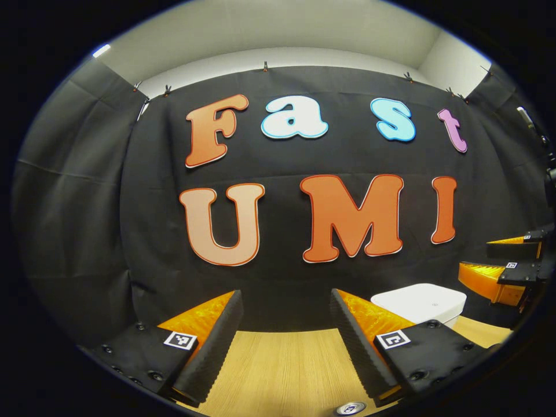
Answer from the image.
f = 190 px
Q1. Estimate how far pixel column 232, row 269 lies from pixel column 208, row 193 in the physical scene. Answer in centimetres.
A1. 29.2

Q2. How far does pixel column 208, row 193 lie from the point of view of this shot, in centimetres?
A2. 59.1

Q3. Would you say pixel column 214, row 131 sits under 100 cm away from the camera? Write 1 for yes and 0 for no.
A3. 1

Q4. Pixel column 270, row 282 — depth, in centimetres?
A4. 54.6

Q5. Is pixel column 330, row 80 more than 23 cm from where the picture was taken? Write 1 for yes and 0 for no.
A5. 1

